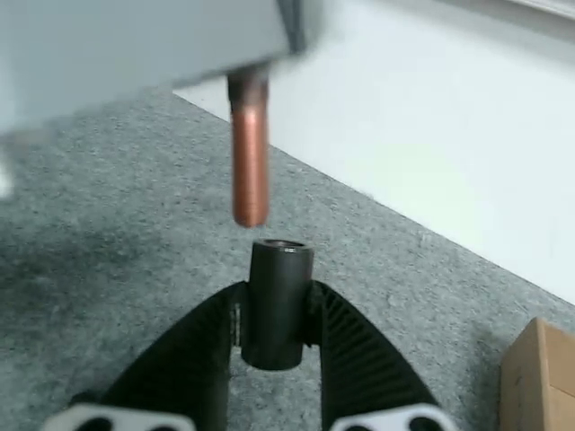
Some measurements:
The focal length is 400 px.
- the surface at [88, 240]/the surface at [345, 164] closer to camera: the surface at [88, 240]
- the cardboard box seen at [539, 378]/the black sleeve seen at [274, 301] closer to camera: the black sleeve
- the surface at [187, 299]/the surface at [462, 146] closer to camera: the surface at [187, 299]
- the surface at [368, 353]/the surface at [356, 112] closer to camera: the surface at [368, 353]
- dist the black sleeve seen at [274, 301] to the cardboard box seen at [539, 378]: 21.5 centimetres
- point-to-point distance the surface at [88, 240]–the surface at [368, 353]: 28.1 centimetres
